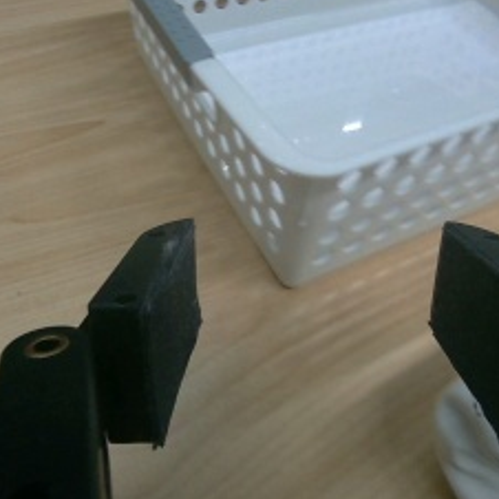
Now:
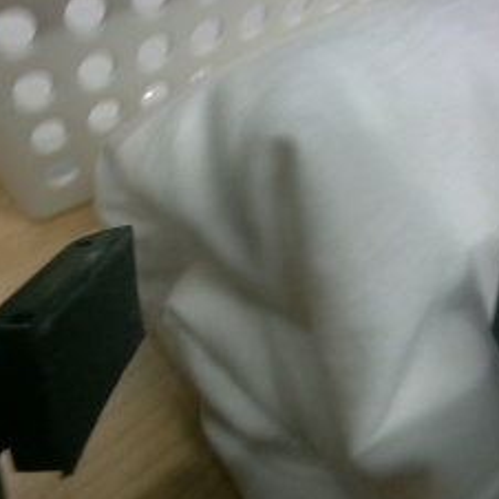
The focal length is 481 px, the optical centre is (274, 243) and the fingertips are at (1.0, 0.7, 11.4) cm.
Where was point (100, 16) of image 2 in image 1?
[390, 170]
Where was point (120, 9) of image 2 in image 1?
[403, 165]
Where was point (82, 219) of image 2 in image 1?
[320, 288]
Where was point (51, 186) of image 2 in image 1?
[311, 264]
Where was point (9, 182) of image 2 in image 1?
[289, 261]
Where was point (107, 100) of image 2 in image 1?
[367, 215]
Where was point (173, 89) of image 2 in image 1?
[403, 209]
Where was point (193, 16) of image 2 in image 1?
[434, 164]
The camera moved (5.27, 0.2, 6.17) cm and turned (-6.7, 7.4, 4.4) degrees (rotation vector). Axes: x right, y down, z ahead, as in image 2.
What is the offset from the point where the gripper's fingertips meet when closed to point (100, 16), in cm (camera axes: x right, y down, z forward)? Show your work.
Same point in image 1: (390, 170)
Lens distortion: small
Corrected for the turn = (390, 170) rotated by (6.7, -7.4, -4.4) degrees = (320, 107)
Shift in x = 320 − 100 = 220 px
Pixels from centre = 320 − 274 = 46 px
Depth = (focal length × move right − pixels from centre × move ahead) ÷ shift = (481 × 5.27 − 46 × 6.17) ÷ 220 = (2534.87 − 283.82) ÷ 220 = 2251.05 ÷ 220 = 10.2 cm
Right of the camera = (x − centre x) × depth ÷ focal length = (100 − 274) × 10.2 ÷ 481 = -3.7 cm
Down from the camera = (y − centre y) × depth ÷ focal length = (16 − 243) × 10.2 ÷ 481 = -4.8 cm
From the fingertips = (right, down, depth) − fingertips = (-3.7, -4.8, 10.2) − (1.0, 0.7, 11.4) = (-4.7, -5.5, -1.2) cm
Would the fingertips close on that exact spot? no
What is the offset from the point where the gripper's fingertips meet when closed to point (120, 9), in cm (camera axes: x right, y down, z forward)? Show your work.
Same point in image 1: (403, 165)
Lens distortion: small
Corrected for the turn = (403, 165) rotated by (6.7, -7.4, -4.4) degrees = (332, 101)
Shift in x = 332 − 120 = 212 px
Pixels from centre = 332 − 274 = 58 px
Depth = (focal length × move right − pixels from centre × move ahead) ÷ shift = (481 × 5.27 − 58 × 6.17) ÷ 212 = (2534.87 − 357.86) ÷ 212 = 2177.01 ÷ 212 = 10.3 cm
Right of the camera = (x − centre x) × depth ÷ focal length = (120 − 274) × 10.3 ÷ 481 = -3.3 cm
Down from the camera = (y − centre y) × depth ÷ focal length = (9 − 243) × 10.3 ÷ 481 = -5.0 cm
From the fingertips = (right, down, depth) − fingertips = (-3.3, -5.0, 10.3) − (1.0, 0.7, 11.4) = (-4.3, -5.7, -1.1) cm
Would the fingertips close on that exact spot? no
